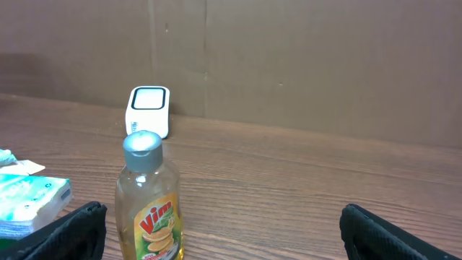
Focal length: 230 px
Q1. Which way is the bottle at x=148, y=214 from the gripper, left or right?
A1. It's left for the bottle at x=148, y=214.

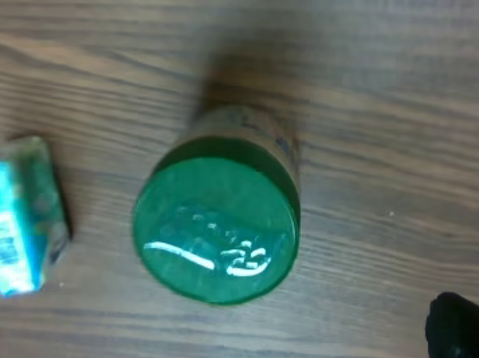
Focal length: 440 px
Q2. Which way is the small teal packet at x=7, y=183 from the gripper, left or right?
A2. It's left for the small teal packet at x=7, y=183.

